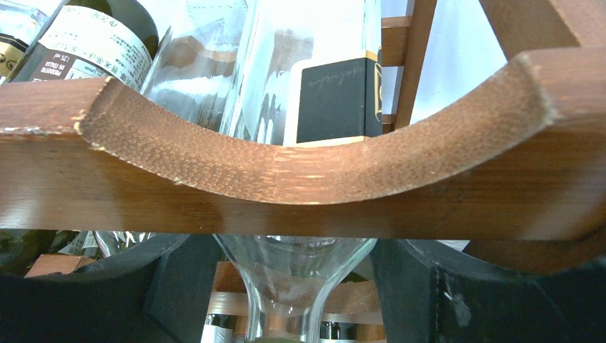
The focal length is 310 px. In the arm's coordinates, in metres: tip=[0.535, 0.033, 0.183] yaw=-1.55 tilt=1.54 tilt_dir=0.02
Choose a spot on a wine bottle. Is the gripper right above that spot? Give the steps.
Wine bottle: at (97, 36)
Going straight down, the gripper lands at: (292, 212)
Error right in the picture: about -0.136 m
Error up in the picture: about 0.133 m
Picture right, in the arm's axes = (cos(yaw), sin(yaw)) = (cos(-1.55), sin(-1.55)) = (0.021, -1.000)
Picture up, in the arm's axes = (-sin(yaw), cos(yaw)) = (1.000, 0.021)
Move = error right * picture right + error up * picture up = -0.136 * (0.021, -1.000) + 0.133 * (1.000, 0.021) = (0.130, 0.139) m
Goal = tip + move = (0.535, 0.033) + (0.130, 0.139) = (0.665, 0.172) m
Length of the move = sqrt(0.130^2 + 0.139^2) = 0.190 m
Lined up (within 0.02 m)? 0.190 >= 0.02, so no
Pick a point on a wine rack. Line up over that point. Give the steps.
Wine rack: at (484, 175)
Going straight down, the gripper lands at: (292, 212)
Error right in the picture: about 0.040 m
Error up in the picture: about -0.049 m (measured in the arm's xy plane; from this camera angle, the point appears above the landing spot)
Picture right, in the arm's axes = (cos(yaw), sin(yaw)) = (cos(-1.55), sin(-1.55)) = (0.021, -1.000)
Picture up, in the arm's axes = (-sin(yaw), cos(yaw)) = (1.000, 0.021)
Move = error right * picture right + error up * picture up = 0.040 * (0.021, -1.000) + (-0.049) * (1.000, 0.021) = (-0.048, -0.041) m
Goal = tip + move = (0.535, 0.033) + (-0.048, -0.041) = (0.487, -0.008) m
Length of the move = sqrt((-0.048)^2 + (-0.041)^2) = 0.063 m
Already lined up (within 0.02 m)? 0.063 >= 0.02, so no
